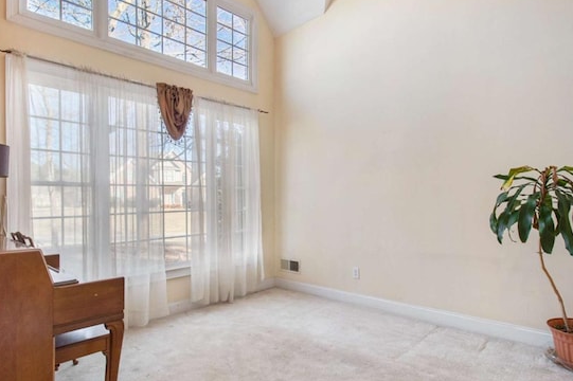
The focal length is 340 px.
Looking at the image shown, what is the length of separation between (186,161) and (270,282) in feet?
6.76

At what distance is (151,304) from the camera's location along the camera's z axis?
3.37 m

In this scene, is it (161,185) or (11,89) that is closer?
(11,89)

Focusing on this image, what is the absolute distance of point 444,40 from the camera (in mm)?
3423

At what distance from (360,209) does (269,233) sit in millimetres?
1400

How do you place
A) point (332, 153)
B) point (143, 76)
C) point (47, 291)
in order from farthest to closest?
point (332, 153), point (143, 76), point (47, 291)

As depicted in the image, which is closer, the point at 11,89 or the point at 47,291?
the point at 47,291

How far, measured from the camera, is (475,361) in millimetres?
2585

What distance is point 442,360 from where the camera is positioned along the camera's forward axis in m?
2.60

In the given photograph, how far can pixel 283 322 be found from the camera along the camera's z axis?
3.36 meters

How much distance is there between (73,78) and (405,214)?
3375 mm

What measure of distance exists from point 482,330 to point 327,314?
143cm

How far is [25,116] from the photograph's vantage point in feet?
8.56

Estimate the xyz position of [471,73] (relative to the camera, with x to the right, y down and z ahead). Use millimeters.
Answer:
(1712, -1079, 3254)

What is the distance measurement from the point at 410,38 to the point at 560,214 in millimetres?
2227

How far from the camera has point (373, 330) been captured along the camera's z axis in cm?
317

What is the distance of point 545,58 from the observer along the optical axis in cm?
292

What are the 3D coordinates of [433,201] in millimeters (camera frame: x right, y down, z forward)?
(1466, 115, 3447)

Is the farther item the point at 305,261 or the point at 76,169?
the point at 305,261

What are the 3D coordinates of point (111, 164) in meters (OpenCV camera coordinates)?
(-1.61, -0.24, 3.09)

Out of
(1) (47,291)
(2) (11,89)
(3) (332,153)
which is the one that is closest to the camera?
(1) (47,291)

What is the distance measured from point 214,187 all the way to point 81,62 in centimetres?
174

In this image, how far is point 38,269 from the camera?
1.55 metres
